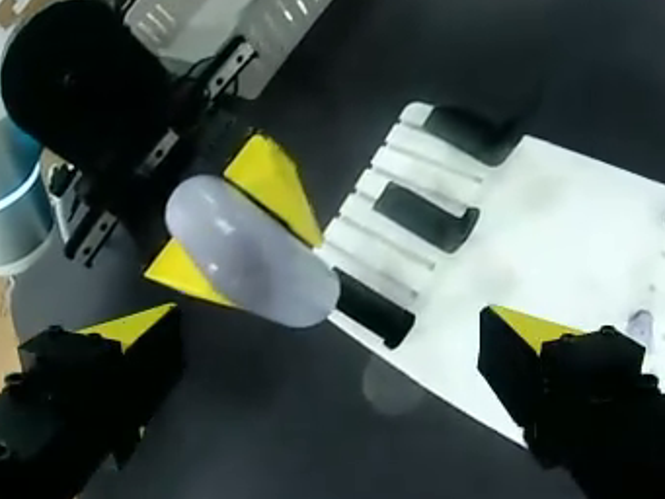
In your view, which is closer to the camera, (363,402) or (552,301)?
(552,301)

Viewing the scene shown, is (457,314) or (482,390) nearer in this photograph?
(482,390)

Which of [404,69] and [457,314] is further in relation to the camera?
[404,69]

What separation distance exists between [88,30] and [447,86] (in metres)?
0.240

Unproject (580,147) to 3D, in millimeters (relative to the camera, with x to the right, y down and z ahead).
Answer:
(152, -56, 214)

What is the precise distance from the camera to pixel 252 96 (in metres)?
0.378

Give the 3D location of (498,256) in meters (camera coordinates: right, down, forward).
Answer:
(0.091, 0.006, 0.216)

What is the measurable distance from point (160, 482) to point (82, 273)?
0.870 feet

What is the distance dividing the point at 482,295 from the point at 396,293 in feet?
0.165

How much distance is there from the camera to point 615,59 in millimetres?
214

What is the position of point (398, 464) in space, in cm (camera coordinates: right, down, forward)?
(3.5, 12.4, 21.0)

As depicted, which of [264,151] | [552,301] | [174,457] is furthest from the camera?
[174,457]

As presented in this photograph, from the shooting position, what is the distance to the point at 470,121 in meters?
0.221

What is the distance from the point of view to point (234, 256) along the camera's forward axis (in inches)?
4.19

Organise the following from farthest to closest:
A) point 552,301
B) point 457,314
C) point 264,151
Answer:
point 457,314 > point 552,301 > point 264,151

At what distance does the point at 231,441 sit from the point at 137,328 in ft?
0.695

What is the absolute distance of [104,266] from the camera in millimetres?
406

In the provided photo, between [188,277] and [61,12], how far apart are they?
0.123 m

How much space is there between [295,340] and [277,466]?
8.9 centimetres

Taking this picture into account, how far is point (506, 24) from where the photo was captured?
0.269 m

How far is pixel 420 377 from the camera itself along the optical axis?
21.7 centimetres

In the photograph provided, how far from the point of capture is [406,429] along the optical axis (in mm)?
215

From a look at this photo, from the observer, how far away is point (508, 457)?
0.182 meters
